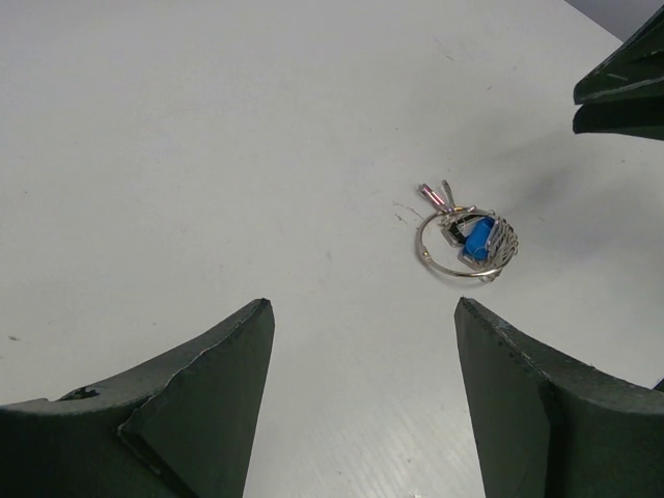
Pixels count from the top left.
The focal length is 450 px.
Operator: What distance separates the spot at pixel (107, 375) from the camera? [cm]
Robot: Depth: 31 cm.
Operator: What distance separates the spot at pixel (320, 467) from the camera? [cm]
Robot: Depth: 28 cm.
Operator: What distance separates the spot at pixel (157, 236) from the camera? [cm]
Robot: Depth: 38 cm.
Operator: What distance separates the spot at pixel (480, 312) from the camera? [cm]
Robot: Depth: 12 cm.
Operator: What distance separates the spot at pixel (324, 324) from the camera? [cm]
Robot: Depth: 34 cm.
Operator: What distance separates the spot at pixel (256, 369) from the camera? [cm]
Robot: Depth: 13 cm.
